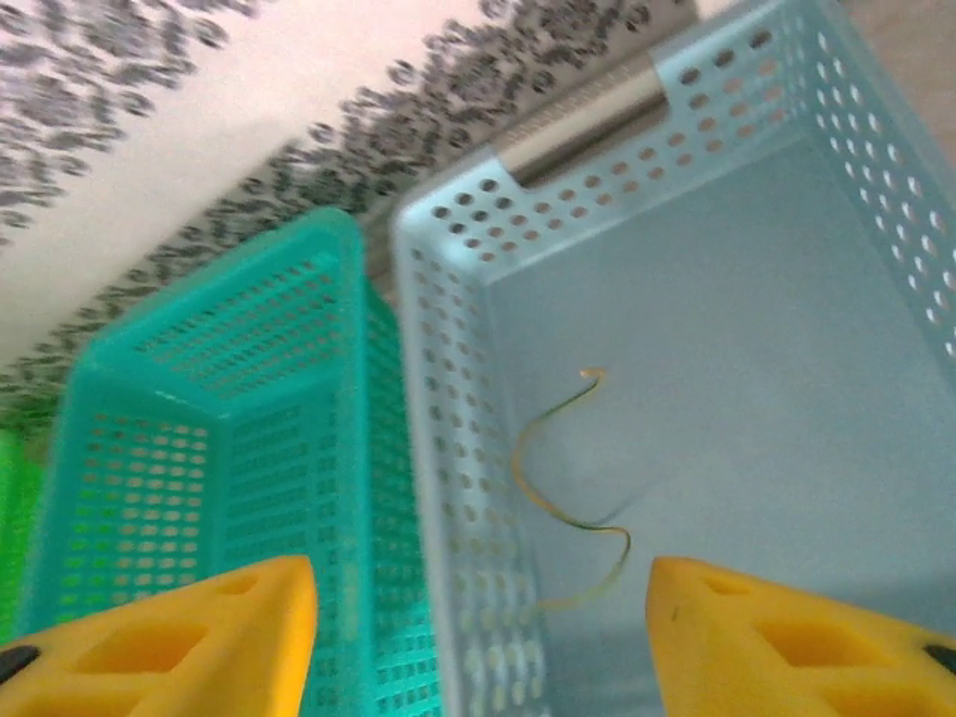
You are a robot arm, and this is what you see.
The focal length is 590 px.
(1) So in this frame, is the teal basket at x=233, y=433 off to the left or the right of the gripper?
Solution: Left.
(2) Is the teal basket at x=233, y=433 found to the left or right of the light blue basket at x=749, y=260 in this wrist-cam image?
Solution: Left.
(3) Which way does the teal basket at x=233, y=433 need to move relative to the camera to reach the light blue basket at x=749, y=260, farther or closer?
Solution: Closer.
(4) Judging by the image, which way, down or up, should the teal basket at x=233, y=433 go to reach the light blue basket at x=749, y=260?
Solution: Up.
